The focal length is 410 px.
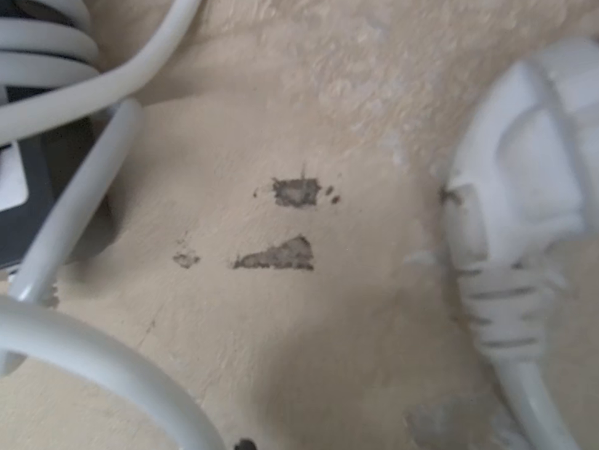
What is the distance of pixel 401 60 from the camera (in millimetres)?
120

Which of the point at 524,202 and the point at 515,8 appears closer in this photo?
the point at 524,202

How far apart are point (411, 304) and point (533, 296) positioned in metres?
0.027

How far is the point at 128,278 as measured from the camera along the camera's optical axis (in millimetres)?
128

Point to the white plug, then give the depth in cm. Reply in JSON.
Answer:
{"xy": [554, 147], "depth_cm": 8.6}

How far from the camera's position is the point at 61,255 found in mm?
79

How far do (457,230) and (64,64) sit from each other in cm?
10.3

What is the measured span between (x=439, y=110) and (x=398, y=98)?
10 mm

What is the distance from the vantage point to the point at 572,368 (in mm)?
103

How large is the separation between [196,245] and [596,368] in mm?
99

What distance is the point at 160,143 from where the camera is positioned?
132 millimetres

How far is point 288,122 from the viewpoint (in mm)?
124

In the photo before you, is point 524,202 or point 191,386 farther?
point 191,386

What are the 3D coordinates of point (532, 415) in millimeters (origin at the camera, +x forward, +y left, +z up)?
(101, -49, -39)

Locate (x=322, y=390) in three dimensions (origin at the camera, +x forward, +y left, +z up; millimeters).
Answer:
(112, -5, -41)

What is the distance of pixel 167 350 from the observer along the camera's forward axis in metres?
0.122

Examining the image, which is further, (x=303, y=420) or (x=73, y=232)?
(x=303, y=420)

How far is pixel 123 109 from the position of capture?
102 mm
